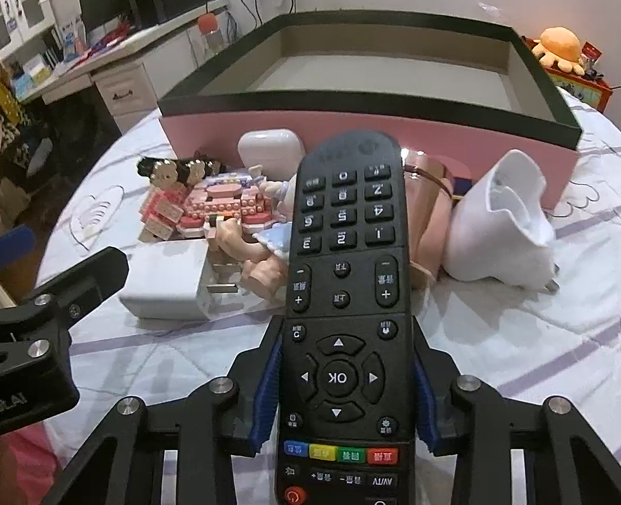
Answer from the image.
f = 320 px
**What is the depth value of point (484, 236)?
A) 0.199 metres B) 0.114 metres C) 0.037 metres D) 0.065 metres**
B

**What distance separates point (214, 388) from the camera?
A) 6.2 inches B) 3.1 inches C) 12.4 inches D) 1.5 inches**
B

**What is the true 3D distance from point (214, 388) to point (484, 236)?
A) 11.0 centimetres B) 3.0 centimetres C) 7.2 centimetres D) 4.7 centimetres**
A

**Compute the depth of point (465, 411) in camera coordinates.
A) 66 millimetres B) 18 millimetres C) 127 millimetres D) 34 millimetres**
A

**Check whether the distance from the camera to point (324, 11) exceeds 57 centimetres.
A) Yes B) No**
B

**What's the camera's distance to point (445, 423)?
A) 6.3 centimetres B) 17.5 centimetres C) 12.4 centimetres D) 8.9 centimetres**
A

